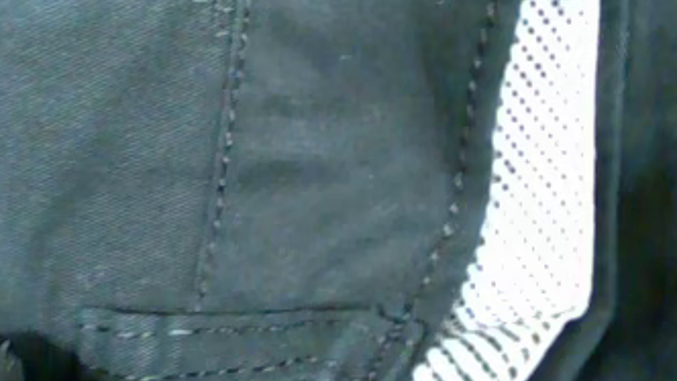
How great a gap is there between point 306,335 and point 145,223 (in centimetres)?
3.0

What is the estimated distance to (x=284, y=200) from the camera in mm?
104

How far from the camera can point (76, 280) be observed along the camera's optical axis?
0.344 ft

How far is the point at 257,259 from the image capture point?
104 mm

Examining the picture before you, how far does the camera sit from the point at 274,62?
0.104 metres

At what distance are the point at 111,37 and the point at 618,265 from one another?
0.085 m

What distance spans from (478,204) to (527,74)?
2.1 centimetres

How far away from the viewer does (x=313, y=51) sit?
0.344 feet

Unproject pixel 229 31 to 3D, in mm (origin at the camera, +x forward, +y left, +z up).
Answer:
(104, 17, 25)

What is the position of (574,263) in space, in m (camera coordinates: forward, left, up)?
(0.096, -0.034, -0.010)

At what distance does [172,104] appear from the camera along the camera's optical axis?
0.104 meters

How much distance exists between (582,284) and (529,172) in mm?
18

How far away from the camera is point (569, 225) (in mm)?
96

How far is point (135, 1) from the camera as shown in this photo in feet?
0.341

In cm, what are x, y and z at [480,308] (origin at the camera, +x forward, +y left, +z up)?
(9.8, -2.1, -1.7)

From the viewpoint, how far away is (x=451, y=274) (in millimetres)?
100
